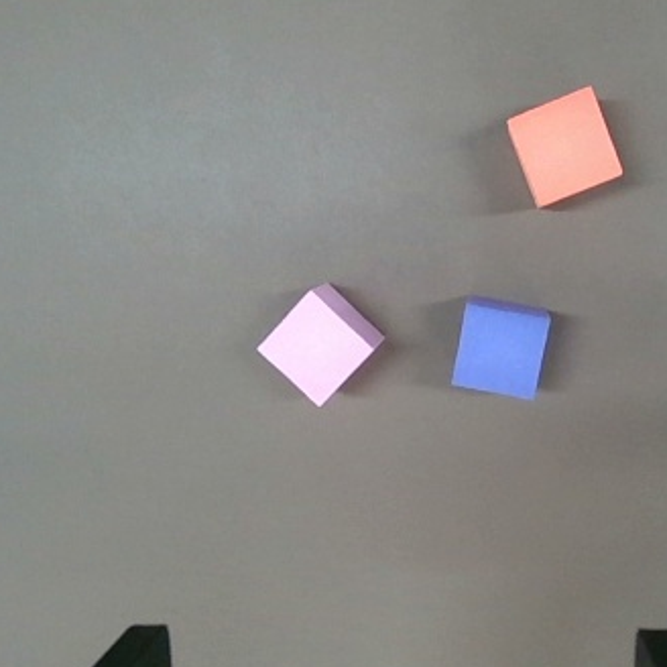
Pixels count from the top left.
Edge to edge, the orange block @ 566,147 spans 6.4 cm.
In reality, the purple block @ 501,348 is 6.3 cm wide.
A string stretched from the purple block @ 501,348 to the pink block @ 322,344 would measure 12.7 cm.
